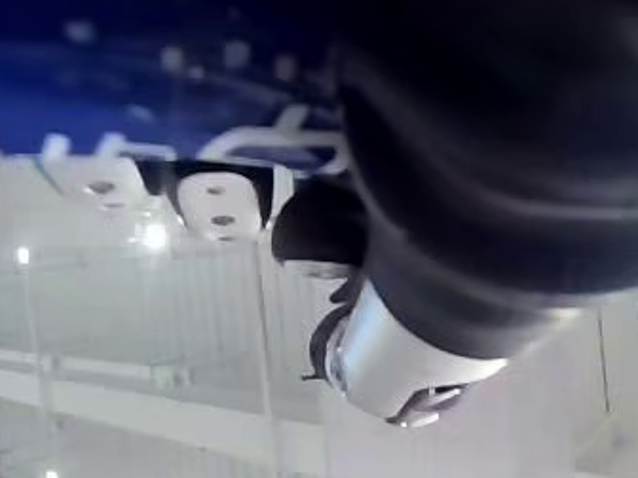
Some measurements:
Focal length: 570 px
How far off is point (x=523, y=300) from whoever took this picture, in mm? 84
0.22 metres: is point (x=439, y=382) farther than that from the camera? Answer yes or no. No.
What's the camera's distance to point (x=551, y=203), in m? 0.073
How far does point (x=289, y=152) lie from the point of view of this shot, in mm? 86
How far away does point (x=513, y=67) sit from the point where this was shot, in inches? 2.5
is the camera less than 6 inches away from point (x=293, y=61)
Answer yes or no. Yes.
